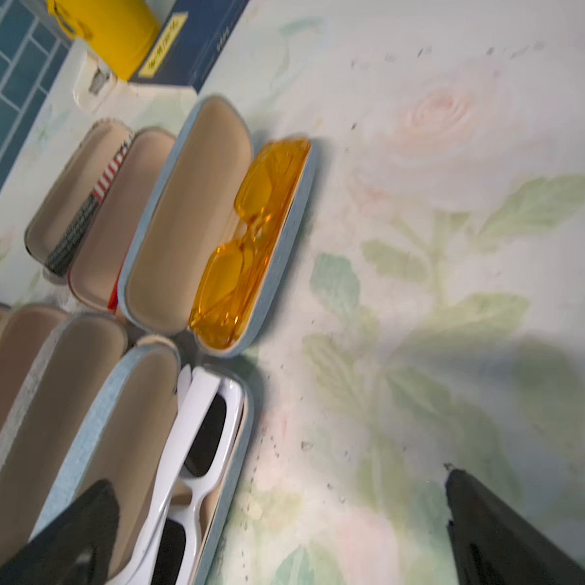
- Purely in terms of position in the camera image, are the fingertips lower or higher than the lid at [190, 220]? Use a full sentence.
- In the camera image, the fingertips appear lower than the lid at [190, 220].
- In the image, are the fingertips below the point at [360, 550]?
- No.
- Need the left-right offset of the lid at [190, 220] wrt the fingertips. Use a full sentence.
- Measured sideways from the fingers, the position of the lid at [190, 220] is 2.4 in left.
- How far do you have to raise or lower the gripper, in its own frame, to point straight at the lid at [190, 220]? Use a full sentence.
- The up/down move of the end effector in its own frame that lines it up with the lid at [190, 220] is 1.3 in up.
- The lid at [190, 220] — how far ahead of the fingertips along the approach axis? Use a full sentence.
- The approach depth from the fingertips to the lid at [190, 220] is about 6.4 in.
